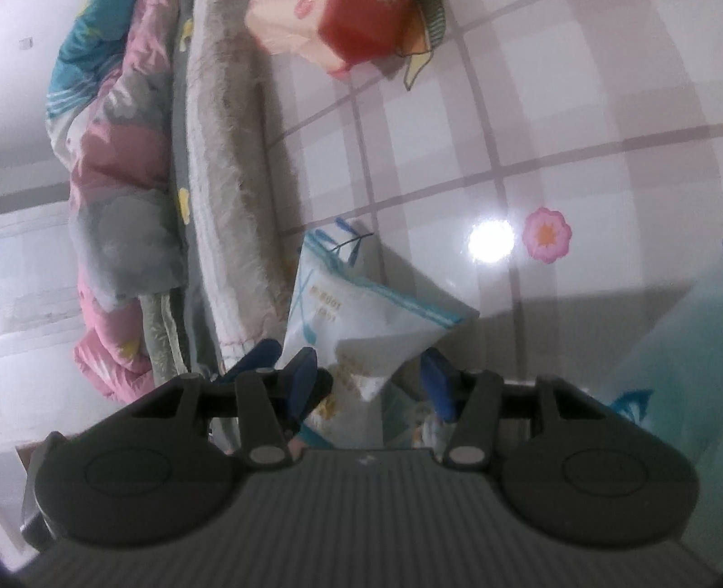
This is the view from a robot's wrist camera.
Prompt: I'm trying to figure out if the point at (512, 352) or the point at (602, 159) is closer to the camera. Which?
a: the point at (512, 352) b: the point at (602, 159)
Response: b

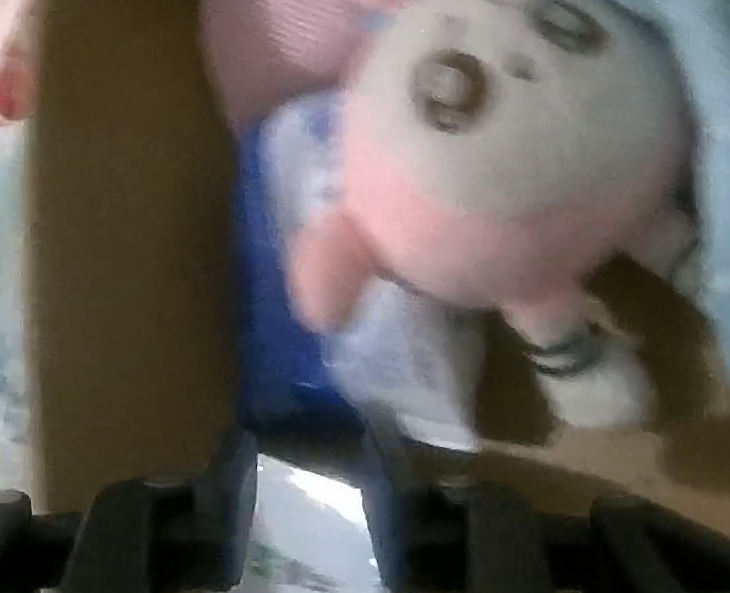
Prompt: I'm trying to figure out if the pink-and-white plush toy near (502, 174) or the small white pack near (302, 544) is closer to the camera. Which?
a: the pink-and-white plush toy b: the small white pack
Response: a

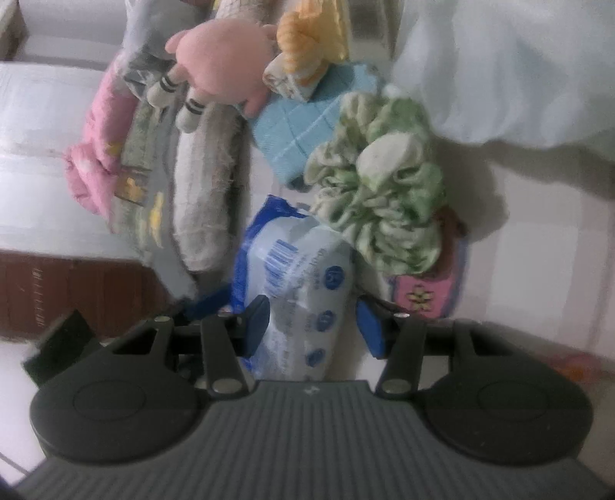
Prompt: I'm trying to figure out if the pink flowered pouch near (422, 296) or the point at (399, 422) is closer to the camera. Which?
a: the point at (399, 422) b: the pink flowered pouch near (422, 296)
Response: a

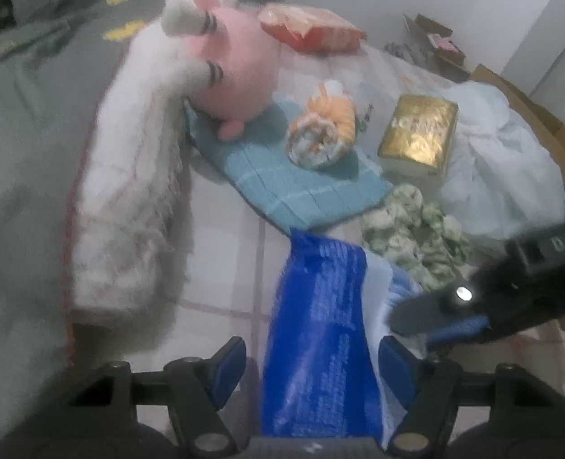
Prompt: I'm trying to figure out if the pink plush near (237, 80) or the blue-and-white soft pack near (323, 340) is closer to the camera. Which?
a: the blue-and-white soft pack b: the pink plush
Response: a

